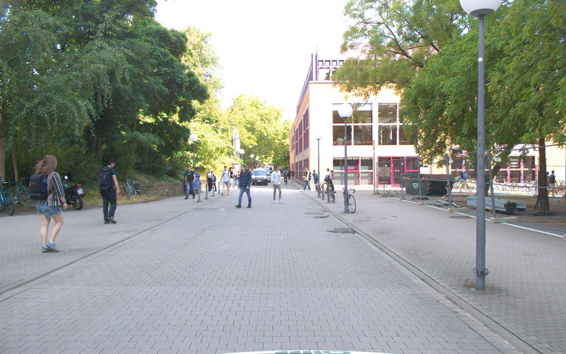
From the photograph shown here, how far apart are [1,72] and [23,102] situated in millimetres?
1181

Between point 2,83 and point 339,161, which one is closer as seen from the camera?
point 2,83

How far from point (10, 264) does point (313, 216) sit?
10.6 metres

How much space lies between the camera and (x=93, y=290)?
20.4 feet

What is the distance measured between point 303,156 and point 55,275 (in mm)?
46572

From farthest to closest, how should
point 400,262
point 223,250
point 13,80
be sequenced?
point 13,80
point 223,250
point 400,262

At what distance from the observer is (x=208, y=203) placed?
2370 centimetres

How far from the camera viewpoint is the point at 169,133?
30165 millimetres

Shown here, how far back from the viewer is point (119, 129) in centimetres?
2839

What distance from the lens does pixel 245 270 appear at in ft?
24.7

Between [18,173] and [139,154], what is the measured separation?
40.8ft

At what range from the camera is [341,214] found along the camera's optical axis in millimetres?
17372

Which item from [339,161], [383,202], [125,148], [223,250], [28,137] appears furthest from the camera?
[339,161]

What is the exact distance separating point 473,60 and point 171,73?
16292mm

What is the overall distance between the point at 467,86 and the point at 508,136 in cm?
219

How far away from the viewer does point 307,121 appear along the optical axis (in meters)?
46.7

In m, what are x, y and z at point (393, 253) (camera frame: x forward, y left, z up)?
(9.05, -2.02, -1.44)

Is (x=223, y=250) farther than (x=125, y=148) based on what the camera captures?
No

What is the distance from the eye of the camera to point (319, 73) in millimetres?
48825

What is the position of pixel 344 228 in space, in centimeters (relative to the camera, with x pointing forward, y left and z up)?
(1321, -157, -143)

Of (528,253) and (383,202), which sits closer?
(528,253)

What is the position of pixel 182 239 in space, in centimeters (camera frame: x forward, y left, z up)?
(1093, 241, -143)

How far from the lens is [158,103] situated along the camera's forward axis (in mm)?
28438
